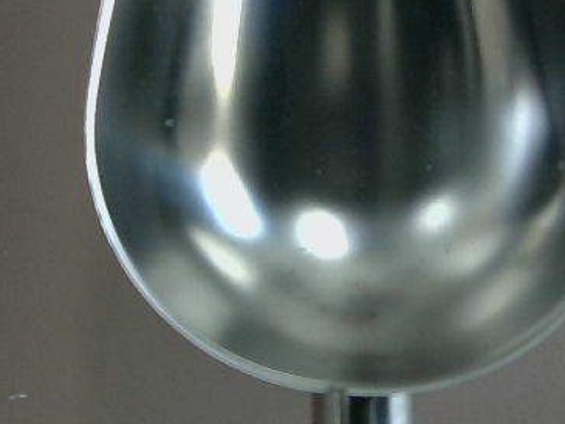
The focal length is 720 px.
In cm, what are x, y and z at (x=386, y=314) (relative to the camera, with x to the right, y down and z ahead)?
(1.9, 1.8, 12.9)

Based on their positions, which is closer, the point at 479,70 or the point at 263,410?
the point at 479,70

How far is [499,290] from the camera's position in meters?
0.133

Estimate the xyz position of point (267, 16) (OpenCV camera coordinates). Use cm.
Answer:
(-0.3, -3.9, 14.2)

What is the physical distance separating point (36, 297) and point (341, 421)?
0.163 metres

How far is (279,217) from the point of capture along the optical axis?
0.134 metres

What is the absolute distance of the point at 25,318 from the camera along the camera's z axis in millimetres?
246

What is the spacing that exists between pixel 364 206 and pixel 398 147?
0.044ft

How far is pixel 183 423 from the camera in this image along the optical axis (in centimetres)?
25.9

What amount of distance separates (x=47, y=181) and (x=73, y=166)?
0.010 metres

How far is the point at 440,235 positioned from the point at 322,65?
41 mm

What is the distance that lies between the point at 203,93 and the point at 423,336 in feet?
0.199

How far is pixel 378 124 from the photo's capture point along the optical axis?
0.456 ft

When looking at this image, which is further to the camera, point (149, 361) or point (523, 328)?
point (149, 361)

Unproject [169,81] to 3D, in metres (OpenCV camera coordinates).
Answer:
(-0.021, -0.025, 0.134)

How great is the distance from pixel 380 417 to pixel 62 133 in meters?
0.164

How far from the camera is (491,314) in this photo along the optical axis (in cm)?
13.2

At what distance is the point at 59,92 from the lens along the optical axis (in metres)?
0.236

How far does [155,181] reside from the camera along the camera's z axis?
12.9 cm

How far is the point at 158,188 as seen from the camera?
0.129 meters

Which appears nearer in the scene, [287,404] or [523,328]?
[523,328]
